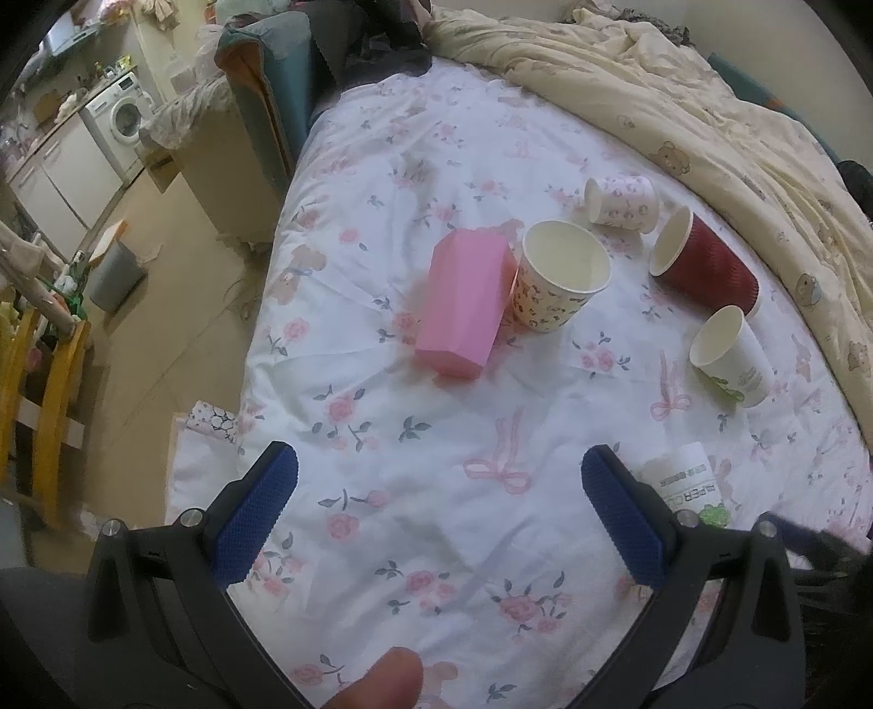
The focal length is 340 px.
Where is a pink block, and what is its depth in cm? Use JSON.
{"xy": [474, 266], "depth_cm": 22.6}
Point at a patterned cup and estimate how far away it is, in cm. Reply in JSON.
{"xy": [565, 266], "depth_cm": 21.7}
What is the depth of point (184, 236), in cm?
101.9
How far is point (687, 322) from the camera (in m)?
0.272
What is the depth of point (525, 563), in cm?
18.4
